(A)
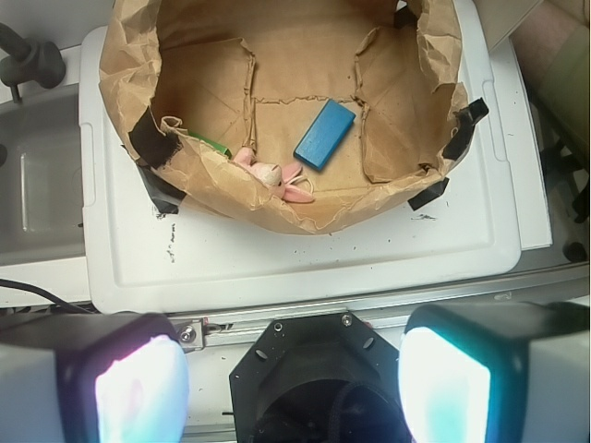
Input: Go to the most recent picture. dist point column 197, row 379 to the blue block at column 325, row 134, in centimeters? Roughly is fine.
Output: 27 cm
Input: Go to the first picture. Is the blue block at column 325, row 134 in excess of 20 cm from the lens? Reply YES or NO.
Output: YES
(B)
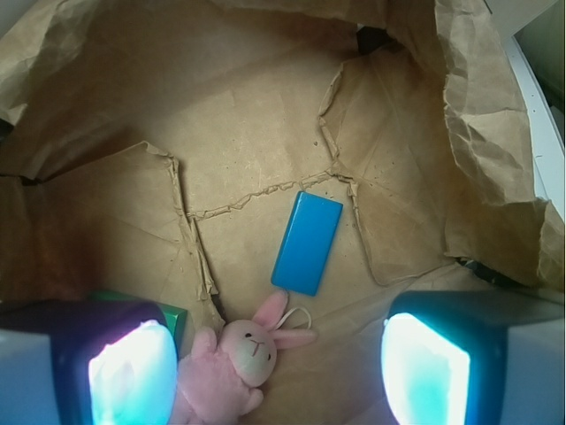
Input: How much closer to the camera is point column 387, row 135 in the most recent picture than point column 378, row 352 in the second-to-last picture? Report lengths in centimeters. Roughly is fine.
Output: 6 cm
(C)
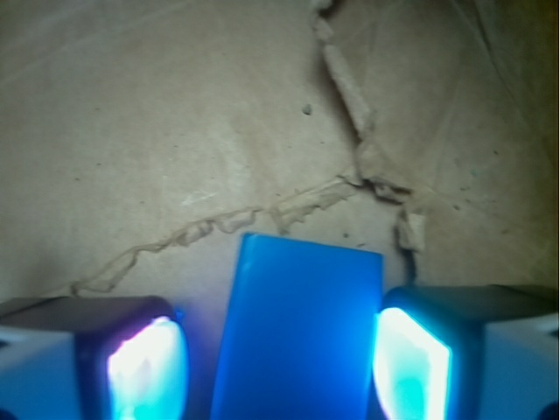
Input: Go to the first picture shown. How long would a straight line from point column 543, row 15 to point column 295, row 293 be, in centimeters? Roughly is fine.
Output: 53 cm
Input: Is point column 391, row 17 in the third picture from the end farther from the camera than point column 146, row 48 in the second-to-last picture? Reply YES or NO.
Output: YES
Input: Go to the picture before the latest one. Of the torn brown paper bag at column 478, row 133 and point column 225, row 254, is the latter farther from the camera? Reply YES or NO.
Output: YES
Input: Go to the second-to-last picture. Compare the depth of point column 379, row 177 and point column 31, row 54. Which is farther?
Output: Point column 379, row 177
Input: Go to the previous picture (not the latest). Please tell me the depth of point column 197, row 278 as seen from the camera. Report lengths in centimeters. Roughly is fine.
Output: 19 cm
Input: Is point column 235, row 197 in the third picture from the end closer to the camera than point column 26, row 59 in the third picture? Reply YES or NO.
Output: NO
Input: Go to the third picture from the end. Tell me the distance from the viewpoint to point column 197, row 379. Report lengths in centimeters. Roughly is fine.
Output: 30 cm
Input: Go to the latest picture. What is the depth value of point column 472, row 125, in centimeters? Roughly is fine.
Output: 7 cm
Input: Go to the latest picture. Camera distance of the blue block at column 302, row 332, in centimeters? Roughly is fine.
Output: 6 cm
